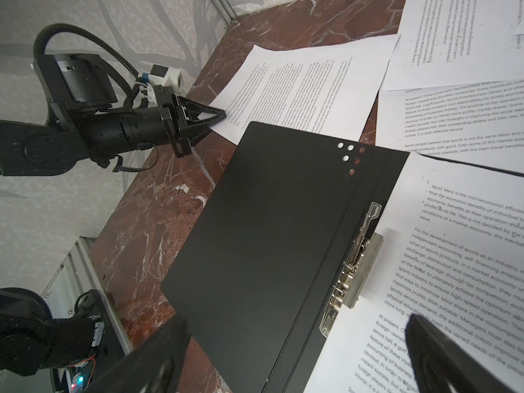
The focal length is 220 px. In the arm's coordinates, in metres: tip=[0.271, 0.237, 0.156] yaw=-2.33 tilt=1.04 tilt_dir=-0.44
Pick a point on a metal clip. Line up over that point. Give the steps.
Metal clip: pixel (358, 272)
Spot straight below the gripper: (365, 323)
Error right in the picture ≈ 0.005 m (measured parallel to the ground, though from here the point appears left of the landing spot)
Error up in the picture ≈ 0.038 m
Picture right, in the arm's axes = (cos(yaw), sin(yaw)) = (cos(-2.33), sin(-2.33)) = (-0.688, -0.725)
Picture up, in the arm's axes = (-sin(yaw), cos(yaw)) = (0.725, -0.688)
Move = error right × picture right + error up × picture up = 0.005 × (-0.688, -0.725) + 0.038 × (0.725, -0.688) = (0.024, -0.030) m
Target = tip + move = (0.271, 0.237) + (0.024, -0.030) = (0.295, 0.207) m
Distance to move = √(0.024² + (-0.030)²) = 0.038 m
Lined up before the move (within 0.02 m)? 0.038 ≥ 0.02, so no
